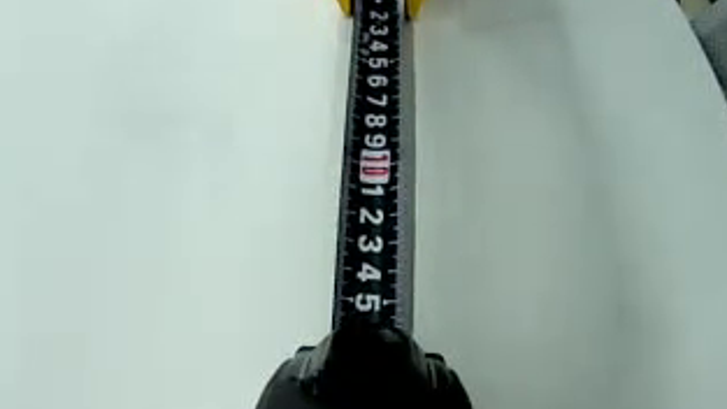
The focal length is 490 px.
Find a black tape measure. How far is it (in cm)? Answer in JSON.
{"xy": [375, 280], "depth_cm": 15.7}
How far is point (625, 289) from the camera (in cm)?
16.7
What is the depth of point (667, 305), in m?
0.165
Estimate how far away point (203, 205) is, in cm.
17.5
